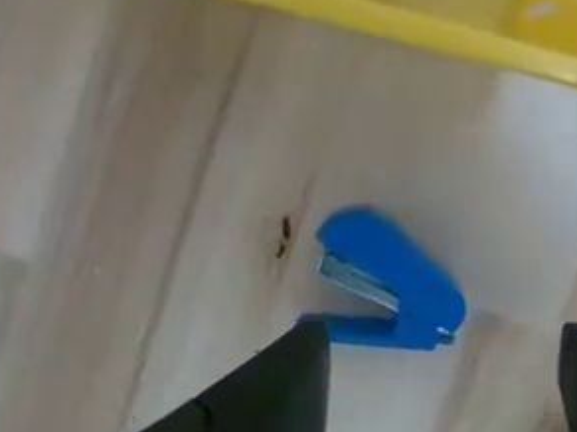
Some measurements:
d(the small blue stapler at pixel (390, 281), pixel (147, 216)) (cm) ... 6
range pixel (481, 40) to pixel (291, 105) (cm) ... 7
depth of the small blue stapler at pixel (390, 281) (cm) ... 14
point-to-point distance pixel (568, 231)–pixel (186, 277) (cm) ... 10
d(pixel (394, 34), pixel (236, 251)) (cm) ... 8
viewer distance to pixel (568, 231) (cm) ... 15
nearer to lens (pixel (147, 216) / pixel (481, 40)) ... pixel (481, 40)
